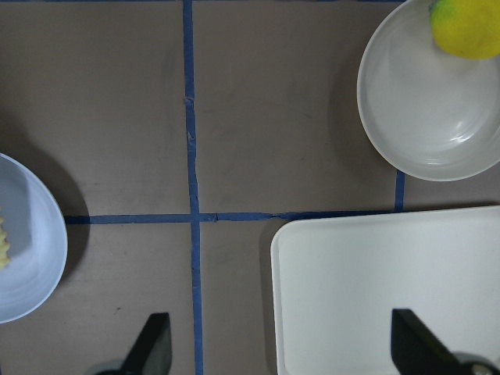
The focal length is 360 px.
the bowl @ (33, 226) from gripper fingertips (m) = 0.359
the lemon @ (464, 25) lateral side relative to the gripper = right
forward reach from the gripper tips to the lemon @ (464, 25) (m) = 0.205
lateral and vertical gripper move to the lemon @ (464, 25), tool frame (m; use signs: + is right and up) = 0.189, 0.190
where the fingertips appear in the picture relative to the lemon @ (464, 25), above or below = below
